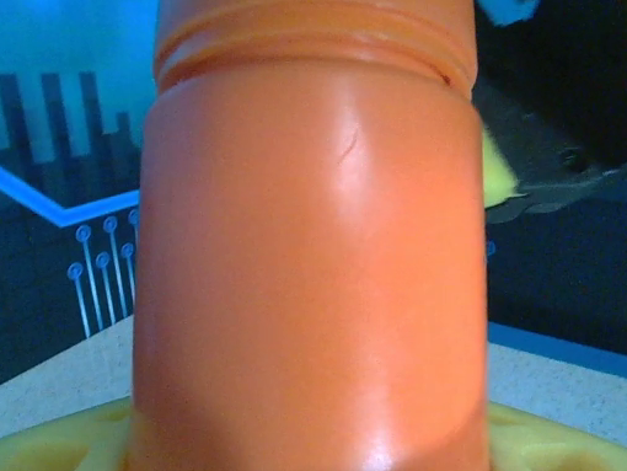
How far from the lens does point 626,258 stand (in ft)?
1.701

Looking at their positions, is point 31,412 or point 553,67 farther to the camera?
point 31,412

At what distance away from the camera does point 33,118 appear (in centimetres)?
45.8

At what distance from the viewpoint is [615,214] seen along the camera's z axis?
513 millimetres

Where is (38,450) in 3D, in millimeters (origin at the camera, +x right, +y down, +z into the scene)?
(-38, 30, 64)

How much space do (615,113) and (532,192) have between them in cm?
2.2

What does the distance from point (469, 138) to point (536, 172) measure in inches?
2.22

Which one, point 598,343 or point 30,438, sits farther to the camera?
point 598,343

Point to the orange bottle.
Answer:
[310, 258]

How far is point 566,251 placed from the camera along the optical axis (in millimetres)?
547

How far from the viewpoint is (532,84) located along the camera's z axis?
11.5 cm

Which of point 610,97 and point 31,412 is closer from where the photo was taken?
point 610,97

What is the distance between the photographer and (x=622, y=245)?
51.7 cm

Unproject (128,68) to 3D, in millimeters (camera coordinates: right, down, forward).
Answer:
(-213, -192, 544)

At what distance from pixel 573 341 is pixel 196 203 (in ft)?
2.035

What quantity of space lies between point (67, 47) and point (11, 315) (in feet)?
0.907

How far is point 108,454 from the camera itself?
0.062 m

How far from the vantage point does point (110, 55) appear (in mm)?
521
